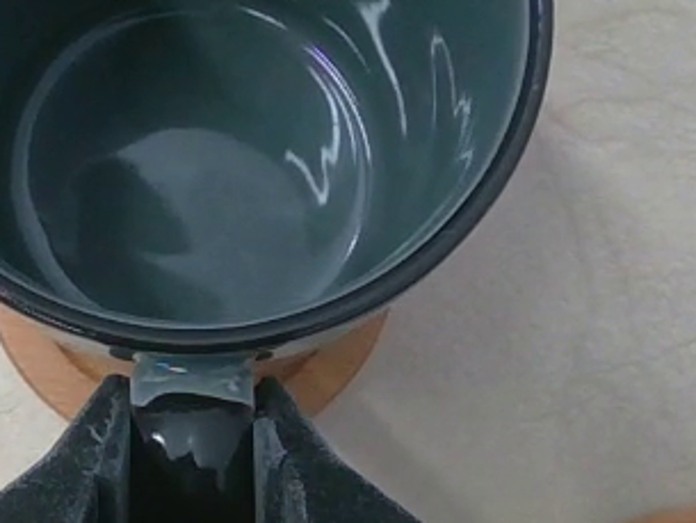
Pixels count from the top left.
### How far does the camera sit from the spot at pixel (208, 117)?
7.2 inches.

### Checking: how far is the spot at pixel (208, 117) from the spot at pixel (128, 245)?
1.1 inches.

### How much distance separates the camera from the spot at pixel (128, 245)?
6.9 inches.

